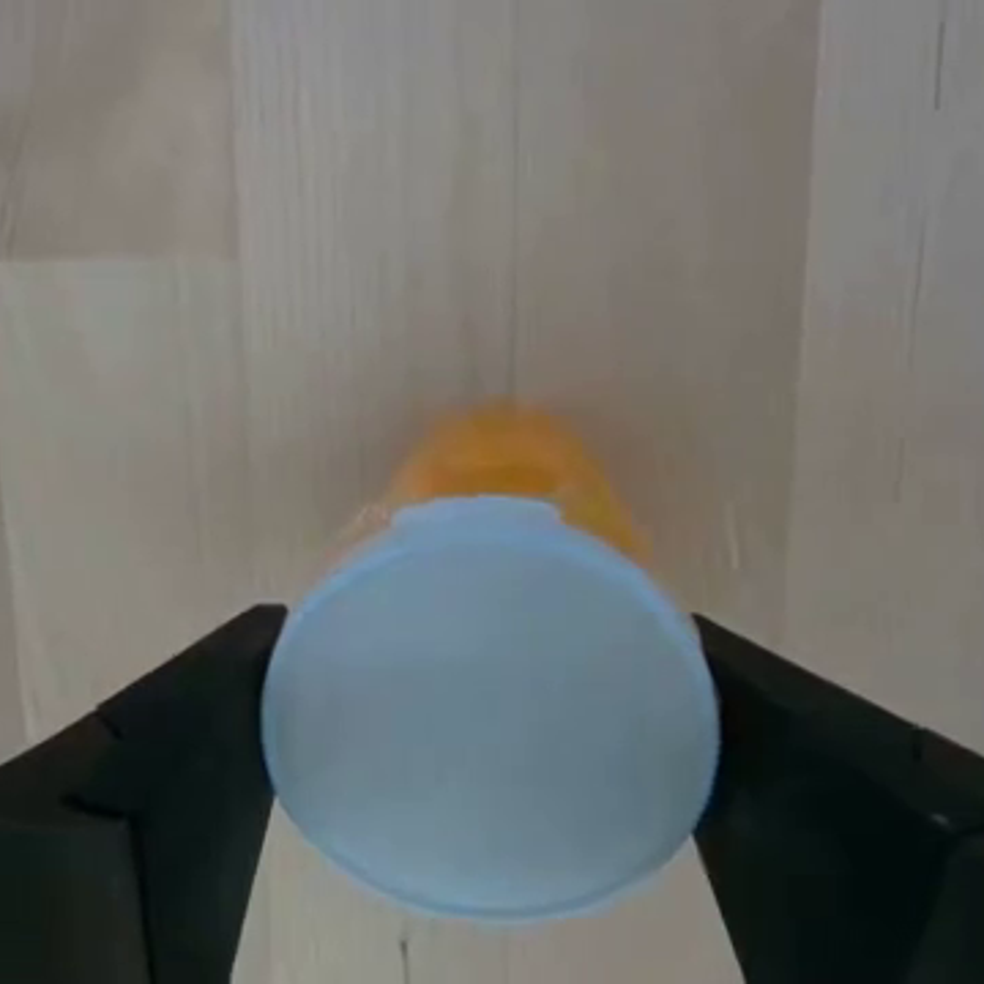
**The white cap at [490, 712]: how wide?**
I'd put it at 4.3 cm.

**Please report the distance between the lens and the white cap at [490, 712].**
Maybe 8.6 cm.

